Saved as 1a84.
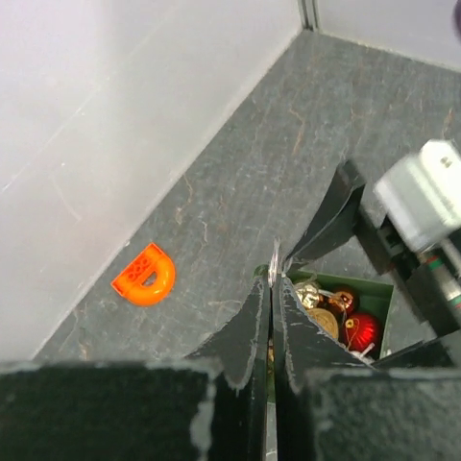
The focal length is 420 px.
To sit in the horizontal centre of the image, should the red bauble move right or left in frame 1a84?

Left

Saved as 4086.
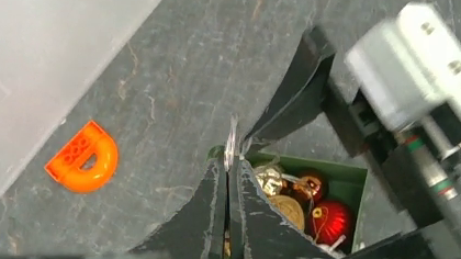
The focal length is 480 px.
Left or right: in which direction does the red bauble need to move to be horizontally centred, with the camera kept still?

Left

